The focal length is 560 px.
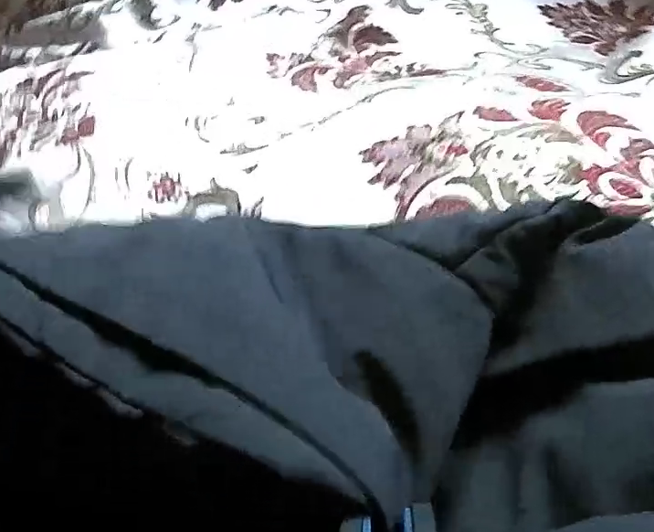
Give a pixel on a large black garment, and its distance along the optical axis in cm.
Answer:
[627,494], 11.2 cm

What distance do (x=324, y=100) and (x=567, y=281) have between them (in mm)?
298

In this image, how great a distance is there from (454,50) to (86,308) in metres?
0.427

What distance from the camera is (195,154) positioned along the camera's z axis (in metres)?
0.391

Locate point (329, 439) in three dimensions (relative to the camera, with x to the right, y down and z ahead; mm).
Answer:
(0, 36, 112)

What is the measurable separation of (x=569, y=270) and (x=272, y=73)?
37.1 centimetres

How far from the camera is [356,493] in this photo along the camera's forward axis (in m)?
0.106

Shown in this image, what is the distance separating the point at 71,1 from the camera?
0.758 meters

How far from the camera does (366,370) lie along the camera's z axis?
135 mm

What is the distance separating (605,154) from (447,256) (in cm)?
12.9

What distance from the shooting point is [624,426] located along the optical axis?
0.399ft

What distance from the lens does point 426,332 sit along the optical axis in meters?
0.141

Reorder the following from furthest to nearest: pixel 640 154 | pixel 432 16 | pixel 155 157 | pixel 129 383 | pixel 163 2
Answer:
1. pixel 163 2
2. pixel 432 16
3. pixel 155 157
4. pixel 640 154
5. pixel 129 383

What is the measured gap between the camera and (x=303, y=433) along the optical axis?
4.42 inches

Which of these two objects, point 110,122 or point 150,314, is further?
point 110,122

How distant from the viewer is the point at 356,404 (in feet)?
0.403

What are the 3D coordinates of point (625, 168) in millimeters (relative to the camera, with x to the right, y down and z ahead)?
(130, -49, 222)

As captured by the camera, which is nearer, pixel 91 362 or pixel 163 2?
pixel 91 362
